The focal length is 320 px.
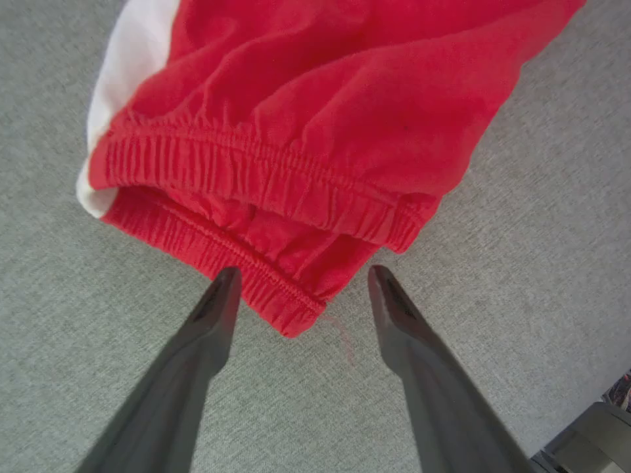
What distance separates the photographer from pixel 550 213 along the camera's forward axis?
6.24 inches

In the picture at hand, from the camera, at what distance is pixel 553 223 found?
160 mm

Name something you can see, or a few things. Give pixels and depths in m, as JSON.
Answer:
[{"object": "waistband", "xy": [240, 170], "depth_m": 0.109}]

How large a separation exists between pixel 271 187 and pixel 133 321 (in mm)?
89

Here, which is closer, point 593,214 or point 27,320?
point 27,320

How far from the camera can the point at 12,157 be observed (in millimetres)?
132

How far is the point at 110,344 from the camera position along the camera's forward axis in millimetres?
141

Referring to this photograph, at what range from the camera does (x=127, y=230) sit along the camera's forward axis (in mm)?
127

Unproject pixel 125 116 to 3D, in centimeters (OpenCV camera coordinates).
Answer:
(-6.8, -4.3, 11.3)

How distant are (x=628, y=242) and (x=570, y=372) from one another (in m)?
0.082

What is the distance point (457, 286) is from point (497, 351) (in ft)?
0.152

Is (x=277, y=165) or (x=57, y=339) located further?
(x=57, y=339)

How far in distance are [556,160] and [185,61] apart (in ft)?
0.568

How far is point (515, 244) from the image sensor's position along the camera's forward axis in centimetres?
15.8

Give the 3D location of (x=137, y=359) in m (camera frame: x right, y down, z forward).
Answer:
(-0.078, 0.054, 0.143)

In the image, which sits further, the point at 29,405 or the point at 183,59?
the point at 29,405

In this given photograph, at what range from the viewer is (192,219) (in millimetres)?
125

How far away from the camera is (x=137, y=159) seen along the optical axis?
0.109 meters
